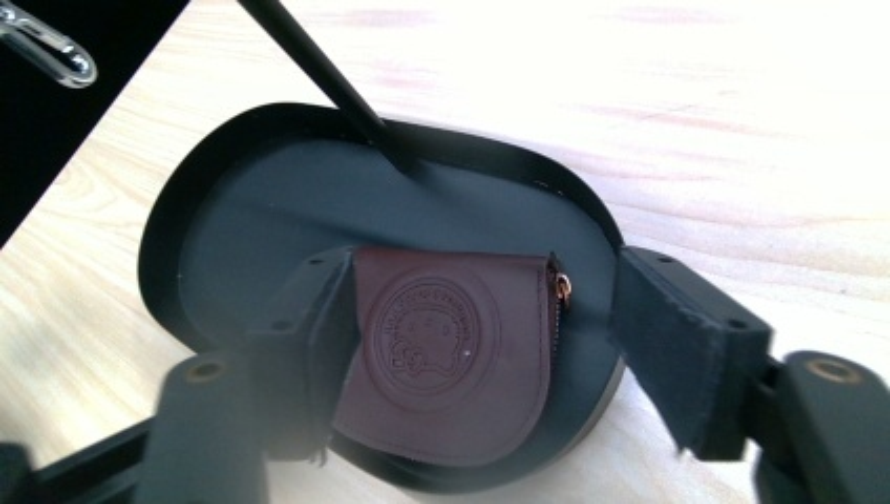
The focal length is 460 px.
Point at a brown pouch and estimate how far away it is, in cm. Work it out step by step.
Pixel: (443, 397)
Edges: (437, 462), (463, 254)
Size in the image = sqrt((463 - 437)^2 + (462 - 254)^2) = 210 px
Physical size: about 8.2 cm
Depth = focal length * physical size / size in the image = 460 * 8.2 / 210 = 18.0 cm
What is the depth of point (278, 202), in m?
0.292
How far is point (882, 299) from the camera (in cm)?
16.1
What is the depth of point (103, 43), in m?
0.536
